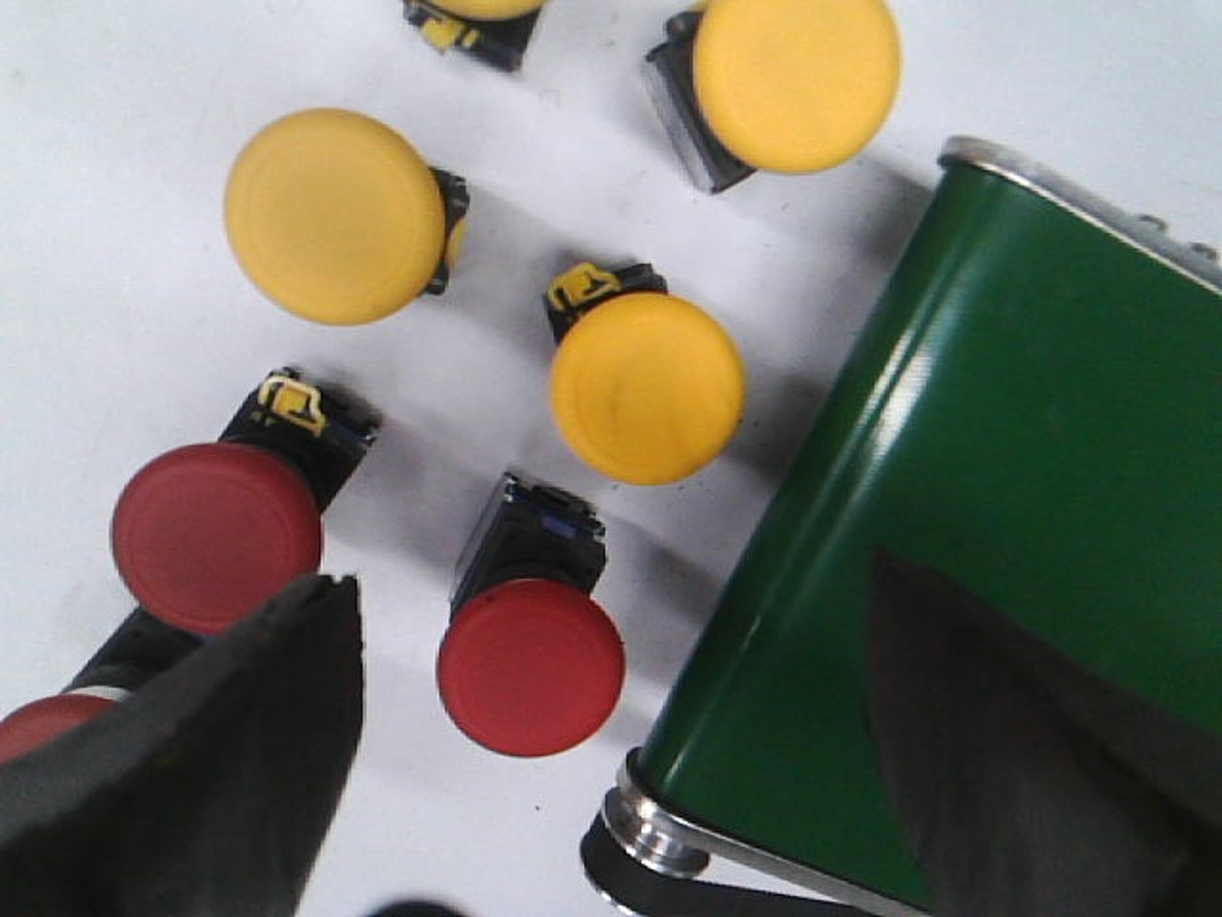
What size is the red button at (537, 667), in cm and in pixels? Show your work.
True size ≈ 3.7 cm
Edges: (438, 667), (623, 667)
Size in pixels = 623 - 438 = 185 px
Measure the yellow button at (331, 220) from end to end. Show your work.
True size ≈ 3.7 cm
Edges: (263, 289), (407, 145)
Size in pixels = √((407 - 263)² + (289 - 145)²) = 204 px
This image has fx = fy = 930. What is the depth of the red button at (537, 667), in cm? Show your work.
Distance = focal length × true size / size in pixels = 930 × 3.7 / 185 = 18.6 cm
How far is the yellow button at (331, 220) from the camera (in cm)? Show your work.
Distance = focal length × true size / size in pixels = 930 × 3.7 / 204 = 16.9 cm
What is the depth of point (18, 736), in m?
0.18
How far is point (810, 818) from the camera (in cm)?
21.0
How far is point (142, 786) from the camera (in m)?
0.07
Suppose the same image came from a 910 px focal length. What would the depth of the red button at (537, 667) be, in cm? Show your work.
Distance = focal length × true size / size in pixels = 910 × 3.7 / 185 = 18.2 cm
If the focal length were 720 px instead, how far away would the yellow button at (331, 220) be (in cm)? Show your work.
Distance = focal length × true size / size in pixels = 720 × 3.7 / 204 = 13.1 cm
